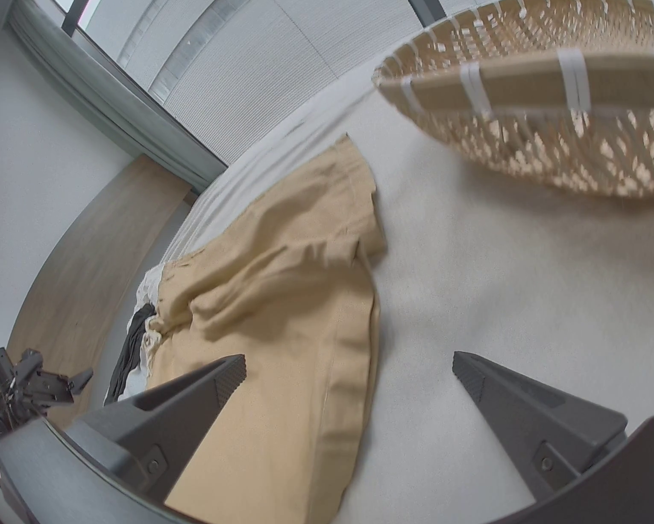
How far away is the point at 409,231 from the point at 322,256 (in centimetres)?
5.6

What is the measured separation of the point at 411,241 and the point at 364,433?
0.11 meters

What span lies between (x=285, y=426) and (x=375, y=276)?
11.3cm

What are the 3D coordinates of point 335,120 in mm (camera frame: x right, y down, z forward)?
(12, -256, 357)

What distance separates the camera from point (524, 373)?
5.9 centimetres

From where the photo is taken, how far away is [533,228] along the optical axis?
0.08 metres

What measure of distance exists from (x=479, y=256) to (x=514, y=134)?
0.06 meters

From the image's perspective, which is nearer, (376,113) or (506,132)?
(506,132)

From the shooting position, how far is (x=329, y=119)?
383 mm

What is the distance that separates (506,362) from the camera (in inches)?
2.59

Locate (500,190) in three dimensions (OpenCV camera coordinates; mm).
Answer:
(97, -39, 98)

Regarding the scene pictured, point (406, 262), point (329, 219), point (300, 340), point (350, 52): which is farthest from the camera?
point (350, 52)

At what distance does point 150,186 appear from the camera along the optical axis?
1.02 m

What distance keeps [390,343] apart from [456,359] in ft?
0.12

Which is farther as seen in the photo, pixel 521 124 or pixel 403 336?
pixel 403 336

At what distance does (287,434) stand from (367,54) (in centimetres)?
127.1

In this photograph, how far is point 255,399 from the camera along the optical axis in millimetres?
154

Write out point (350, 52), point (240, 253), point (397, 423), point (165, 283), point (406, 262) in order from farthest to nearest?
point (350, 52), point (165, 283), point (240, 253), point (406, 262), point (397, 423)

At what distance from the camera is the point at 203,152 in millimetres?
1091

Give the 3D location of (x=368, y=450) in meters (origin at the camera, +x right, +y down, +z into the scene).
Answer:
(0.018, 0.090, 0.087)

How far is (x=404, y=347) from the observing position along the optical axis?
0.10m

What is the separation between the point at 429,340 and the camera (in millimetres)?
93

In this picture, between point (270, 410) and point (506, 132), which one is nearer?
point (506, 132)
